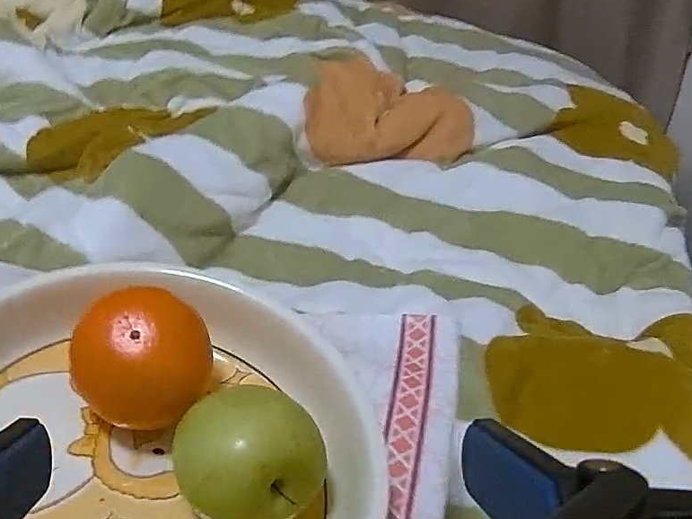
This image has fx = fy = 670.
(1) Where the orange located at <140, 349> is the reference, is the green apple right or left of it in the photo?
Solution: right
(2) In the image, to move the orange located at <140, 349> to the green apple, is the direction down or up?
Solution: down
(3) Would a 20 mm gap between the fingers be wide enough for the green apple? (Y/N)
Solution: N
